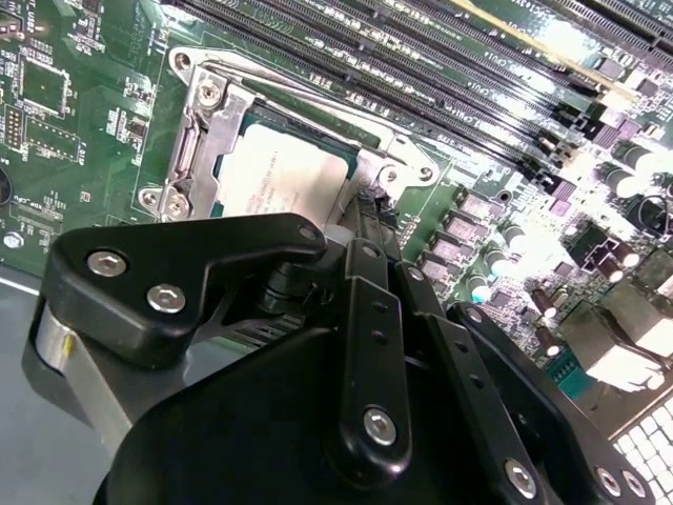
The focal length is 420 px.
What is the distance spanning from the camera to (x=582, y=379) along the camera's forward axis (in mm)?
189

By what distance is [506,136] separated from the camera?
146 millimetres

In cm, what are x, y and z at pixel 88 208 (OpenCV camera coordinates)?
(-10.2, -1.7, 17.2)

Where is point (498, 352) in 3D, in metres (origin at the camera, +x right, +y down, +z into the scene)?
(0.042, 0.026, 0.106)

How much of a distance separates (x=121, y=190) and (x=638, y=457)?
0.747 feet

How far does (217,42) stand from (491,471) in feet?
0.464

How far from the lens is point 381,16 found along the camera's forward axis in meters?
0.129

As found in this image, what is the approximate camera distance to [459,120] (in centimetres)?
14.4

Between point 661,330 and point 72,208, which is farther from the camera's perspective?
point 72,208

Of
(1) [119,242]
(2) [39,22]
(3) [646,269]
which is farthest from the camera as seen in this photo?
(3) [646,269]

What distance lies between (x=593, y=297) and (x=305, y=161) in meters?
0.136

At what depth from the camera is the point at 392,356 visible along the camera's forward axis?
7.9cm

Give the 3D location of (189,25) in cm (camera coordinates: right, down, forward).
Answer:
(-4.8, -7.4, 13.6)

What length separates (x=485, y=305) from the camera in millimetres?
184

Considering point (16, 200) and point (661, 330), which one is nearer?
point (661, 330)

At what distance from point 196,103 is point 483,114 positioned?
99 mm

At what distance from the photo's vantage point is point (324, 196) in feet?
0.510

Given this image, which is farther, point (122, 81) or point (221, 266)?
point (122, 81)

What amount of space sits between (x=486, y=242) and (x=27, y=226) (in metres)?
0.194

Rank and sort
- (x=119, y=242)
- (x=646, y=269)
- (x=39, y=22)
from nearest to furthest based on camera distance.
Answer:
(x=119, y=242) → (x=39, y=22) → (x=646, y=269)

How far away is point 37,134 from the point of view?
158mm

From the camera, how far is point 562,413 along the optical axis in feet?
0.295

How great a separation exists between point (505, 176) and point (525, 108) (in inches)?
0.99
